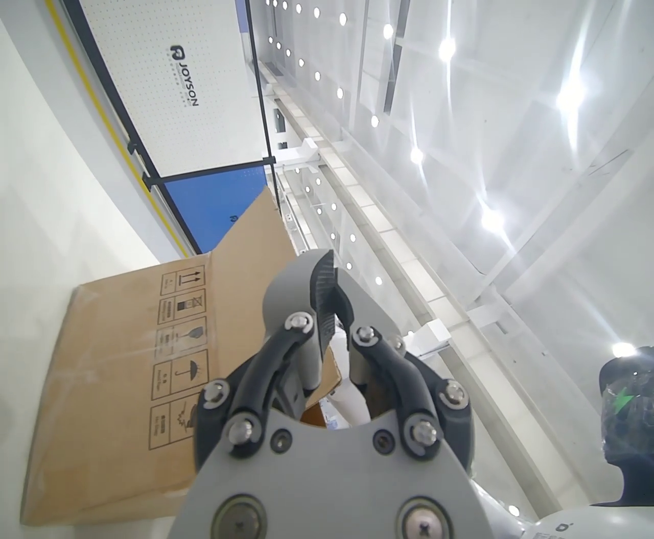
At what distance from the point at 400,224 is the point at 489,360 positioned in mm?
4814

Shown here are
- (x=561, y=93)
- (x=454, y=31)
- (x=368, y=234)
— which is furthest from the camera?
(x=368, y=234)

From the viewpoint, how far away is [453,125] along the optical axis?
6.145 metres

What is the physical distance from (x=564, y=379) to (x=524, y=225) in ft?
12.235

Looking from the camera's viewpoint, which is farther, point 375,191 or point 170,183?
point 375,191

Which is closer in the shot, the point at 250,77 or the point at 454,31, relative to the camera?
the point at 250,77

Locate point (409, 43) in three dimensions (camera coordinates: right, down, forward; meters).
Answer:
(2.032, -6.156, 6.283)

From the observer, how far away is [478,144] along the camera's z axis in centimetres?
577.0

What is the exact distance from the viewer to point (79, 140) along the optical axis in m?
1.279

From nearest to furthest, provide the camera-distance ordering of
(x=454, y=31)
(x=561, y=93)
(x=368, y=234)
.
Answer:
(x=561, y=93) → (x=454, y=31) → (x=368, y=234)

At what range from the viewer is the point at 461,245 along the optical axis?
7037 mm

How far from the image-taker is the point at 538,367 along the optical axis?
19.250 feet

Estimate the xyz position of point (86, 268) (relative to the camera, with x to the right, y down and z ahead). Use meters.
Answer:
(-0.315, -0.001, 0.293)

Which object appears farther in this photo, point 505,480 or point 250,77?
point 505,480

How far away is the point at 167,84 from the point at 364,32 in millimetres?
8415

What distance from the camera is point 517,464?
565.2 centimetres

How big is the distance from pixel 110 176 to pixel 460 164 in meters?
7.140

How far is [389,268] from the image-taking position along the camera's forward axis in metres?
8.288

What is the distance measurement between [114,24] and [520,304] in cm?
820.6

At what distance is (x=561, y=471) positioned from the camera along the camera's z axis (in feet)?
16.208

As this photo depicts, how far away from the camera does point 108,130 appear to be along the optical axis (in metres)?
1.624

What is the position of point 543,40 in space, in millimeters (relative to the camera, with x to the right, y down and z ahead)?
(3796, -4165, 3838)

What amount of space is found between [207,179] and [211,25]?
1.175 m
